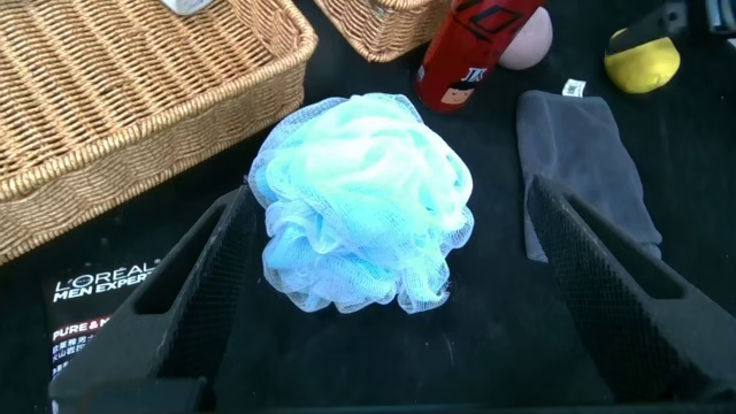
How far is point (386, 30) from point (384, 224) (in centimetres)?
21.7

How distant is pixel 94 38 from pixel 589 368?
18.50 inches

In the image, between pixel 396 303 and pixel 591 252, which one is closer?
pixel 591 252

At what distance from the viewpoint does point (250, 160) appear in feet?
0.96

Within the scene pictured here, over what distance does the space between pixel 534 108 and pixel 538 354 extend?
0.746 ft

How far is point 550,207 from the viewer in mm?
111

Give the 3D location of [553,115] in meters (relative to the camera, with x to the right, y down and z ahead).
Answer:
(0.191, -0.089, 0.366)

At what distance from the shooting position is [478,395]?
26.3cm

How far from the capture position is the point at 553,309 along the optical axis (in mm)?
303

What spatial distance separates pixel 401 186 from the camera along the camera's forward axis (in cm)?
19.8

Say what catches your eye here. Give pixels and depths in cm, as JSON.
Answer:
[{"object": "pouf", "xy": [368, 197], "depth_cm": 19.5}]

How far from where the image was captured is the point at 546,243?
0.373ft

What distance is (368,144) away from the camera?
0.666 feet

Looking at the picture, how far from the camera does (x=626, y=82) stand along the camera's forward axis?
41.7 centimetres

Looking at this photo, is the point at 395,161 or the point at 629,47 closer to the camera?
the point at 395,161

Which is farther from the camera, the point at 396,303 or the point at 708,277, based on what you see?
the point at 708,277

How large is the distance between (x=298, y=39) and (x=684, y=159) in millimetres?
438

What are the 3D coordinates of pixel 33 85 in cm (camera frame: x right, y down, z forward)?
(-23.7, -8.7, 26.6)
